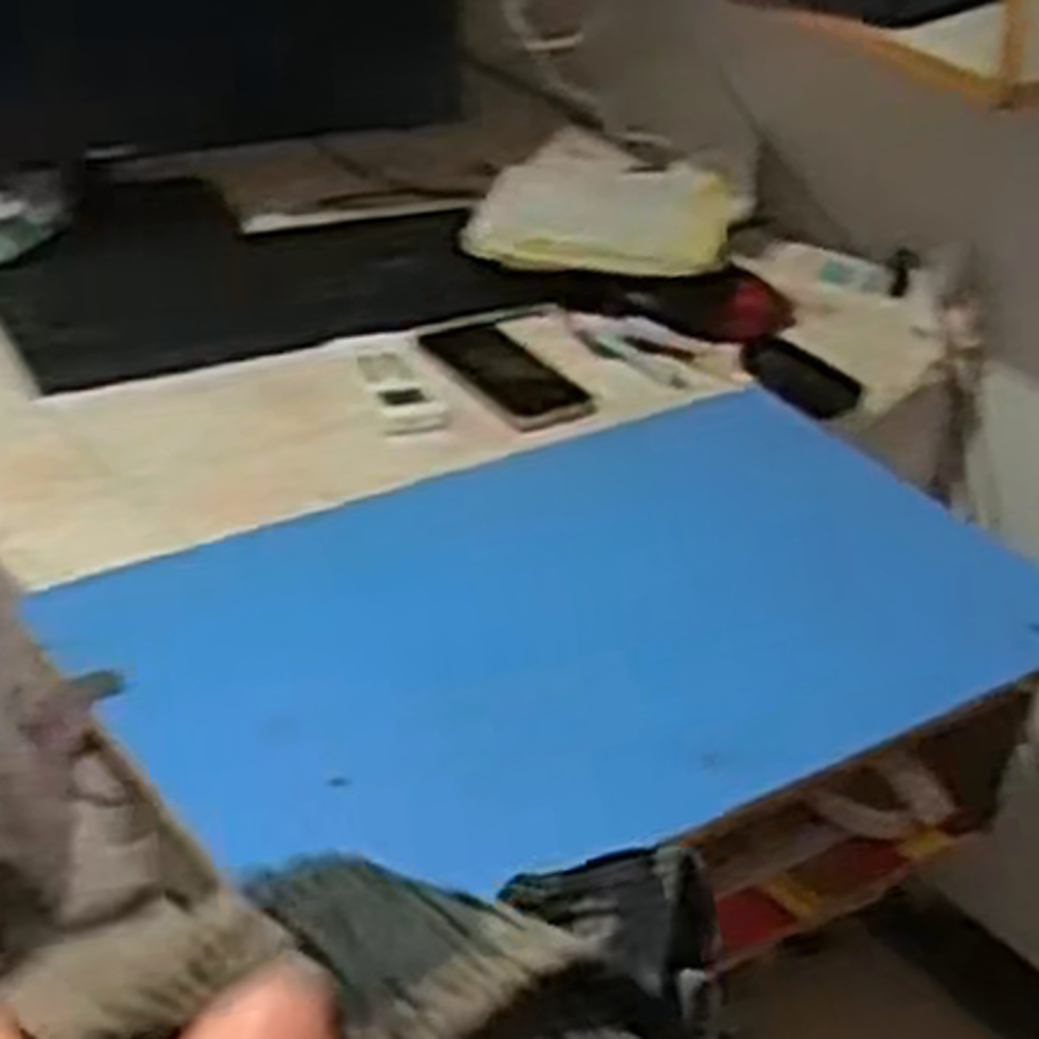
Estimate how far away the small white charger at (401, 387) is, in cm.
142.1
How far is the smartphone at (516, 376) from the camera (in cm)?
148.3
